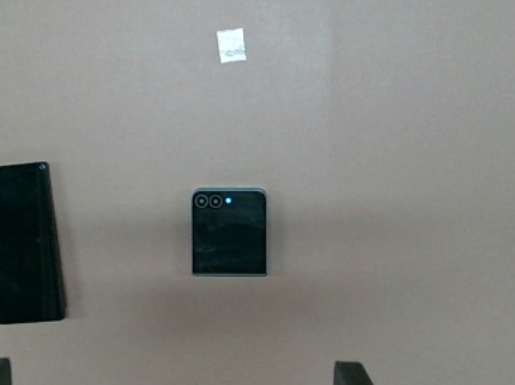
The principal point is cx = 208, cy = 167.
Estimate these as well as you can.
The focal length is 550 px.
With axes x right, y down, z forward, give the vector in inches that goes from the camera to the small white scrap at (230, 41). [0.8, -4.6, 20.0]
